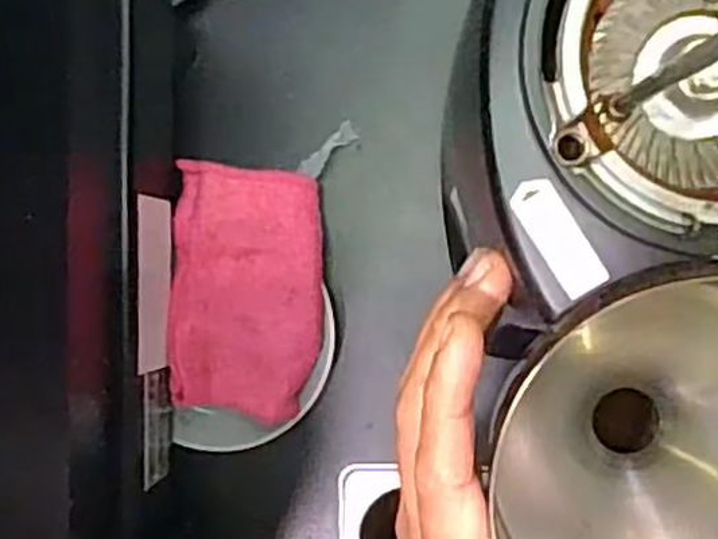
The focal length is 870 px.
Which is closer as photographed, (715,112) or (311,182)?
(715,112)

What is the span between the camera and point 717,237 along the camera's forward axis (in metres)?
0.218

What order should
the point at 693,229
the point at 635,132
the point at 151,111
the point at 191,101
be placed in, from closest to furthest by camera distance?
1. the point at 693,229
2. the point at 635,132
3. the point at 151,111
4. the point at 191,101

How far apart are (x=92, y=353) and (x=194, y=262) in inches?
4.45

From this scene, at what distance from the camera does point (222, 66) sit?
1.694 ft

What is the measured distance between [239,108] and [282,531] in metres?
0.257

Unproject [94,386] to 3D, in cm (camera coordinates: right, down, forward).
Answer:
(-11.9, 5.3, 39.2)

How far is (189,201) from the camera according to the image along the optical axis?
0.493 meters

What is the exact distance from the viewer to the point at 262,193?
48.6 cm

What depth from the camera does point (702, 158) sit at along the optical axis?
248 mm

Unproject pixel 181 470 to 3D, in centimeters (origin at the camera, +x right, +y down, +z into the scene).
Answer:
(-10.5, 11.9, 51.0)

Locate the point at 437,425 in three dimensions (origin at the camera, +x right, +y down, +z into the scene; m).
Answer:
(0.022, 0.044, 0.242)

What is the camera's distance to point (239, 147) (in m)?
0.529

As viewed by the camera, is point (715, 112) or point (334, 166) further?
point (334, 166)

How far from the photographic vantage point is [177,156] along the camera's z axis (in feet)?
1.640

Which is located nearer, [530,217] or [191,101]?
[530,217]

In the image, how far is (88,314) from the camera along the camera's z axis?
386 millimetres

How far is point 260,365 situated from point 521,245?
278 mm

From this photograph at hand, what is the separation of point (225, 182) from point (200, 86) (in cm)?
6.6

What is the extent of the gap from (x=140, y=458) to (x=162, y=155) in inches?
6.48

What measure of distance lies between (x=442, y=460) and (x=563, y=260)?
0.066 metres

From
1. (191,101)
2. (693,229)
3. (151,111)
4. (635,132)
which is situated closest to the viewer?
(693,229)

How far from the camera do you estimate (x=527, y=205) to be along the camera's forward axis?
0.230m
